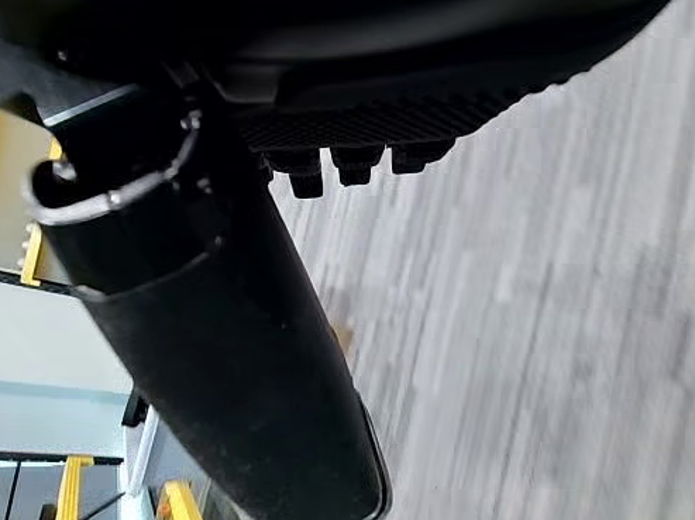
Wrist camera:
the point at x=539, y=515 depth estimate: 58.3 cm.
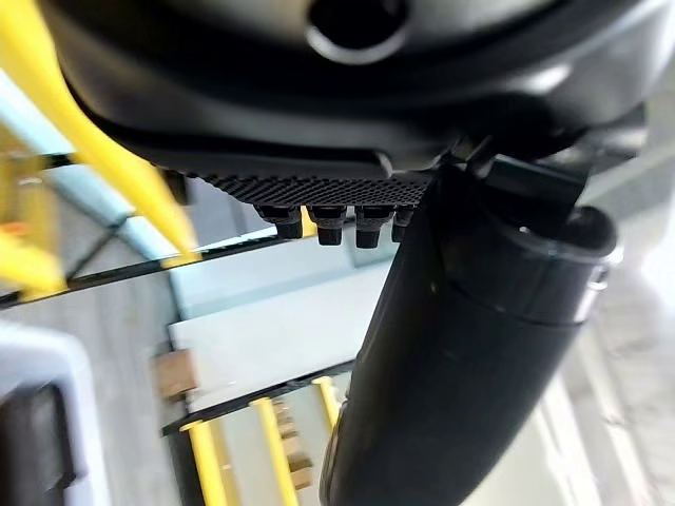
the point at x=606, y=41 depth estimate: 3.7 cm.
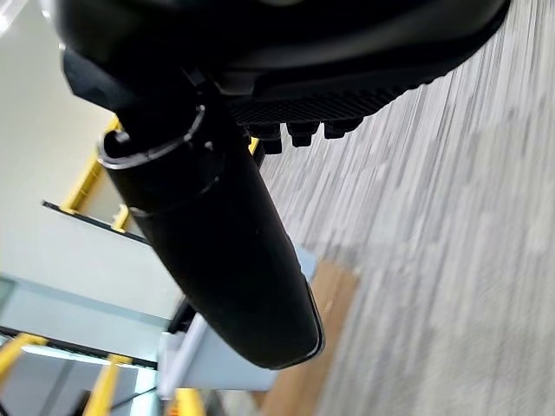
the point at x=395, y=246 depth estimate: 77.8 cm.
